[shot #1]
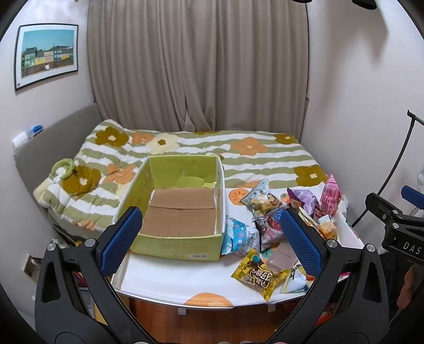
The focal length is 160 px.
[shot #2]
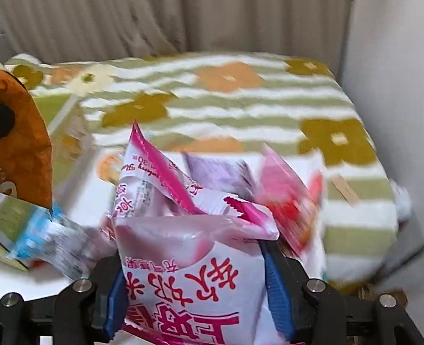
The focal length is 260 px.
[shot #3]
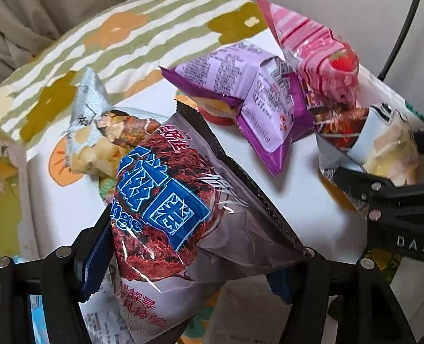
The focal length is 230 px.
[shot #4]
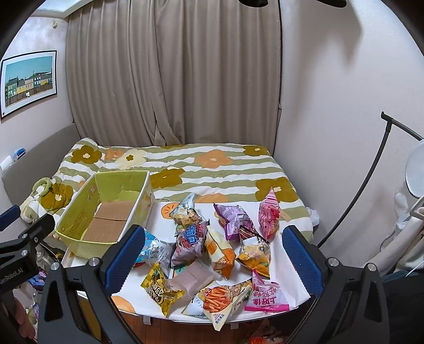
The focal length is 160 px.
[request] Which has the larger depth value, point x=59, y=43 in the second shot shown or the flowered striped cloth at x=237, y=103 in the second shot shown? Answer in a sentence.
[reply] Of point x=59, y=43 in the second shot shown and the flowered striped cloth at x=237, y=103 in the second shot shown, the camera is farther from point x=59, y=43 in the second shot shown.
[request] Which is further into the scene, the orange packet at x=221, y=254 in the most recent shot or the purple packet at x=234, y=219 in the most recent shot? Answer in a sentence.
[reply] Ranking the orange packet at x=221, y=254 in the most recent shot and the purple packet at x=234, y=219 in the most recent shot by depth, the farther comes out as the purple packet.
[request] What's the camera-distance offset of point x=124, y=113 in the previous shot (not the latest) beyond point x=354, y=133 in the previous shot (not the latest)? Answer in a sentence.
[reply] Subtracting the depth of point x=354, y=133 in the previous shot (not the latest) from that of point x=124, y=113 in the previous shot (not the latest) gives 3.2 cm.
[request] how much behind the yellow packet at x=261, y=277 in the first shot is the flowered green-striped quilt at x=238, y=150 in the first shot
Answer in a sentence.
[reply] The camera's distance to the flowered green-striped quilt at x=238, y=150 in the first shot is greater than its distance to the yellow packet at x=261, y=277 in the first shot by 93.0 cm.
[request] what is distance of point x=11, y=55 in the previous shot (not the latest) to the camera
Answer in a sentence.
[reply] Point x=11, y=55 in the previous shot (not the latest) sits 70.0 cm from the camera.
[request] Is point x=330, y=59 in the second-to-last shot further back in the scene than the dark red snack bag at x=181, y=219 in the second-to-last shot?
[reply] Yes
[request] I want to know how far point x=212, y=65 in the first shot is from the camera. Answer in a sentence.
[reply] Looking through the camera, point x=212, y=65 in the first shot is about 123.4 cm away.
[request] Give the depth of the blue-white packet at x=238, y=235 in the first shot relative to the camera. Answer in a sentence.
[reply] The range from the camera to the blue-white packet at x=238, y=235 in the first shot is 34.9 cm.
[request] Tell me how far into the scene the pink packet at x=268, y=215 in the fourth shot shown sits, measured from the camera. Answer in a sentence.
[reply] The estimated depth of the pink packet at x=268, y=215 in the fourth shot shown from the camera is 40.1 cm.
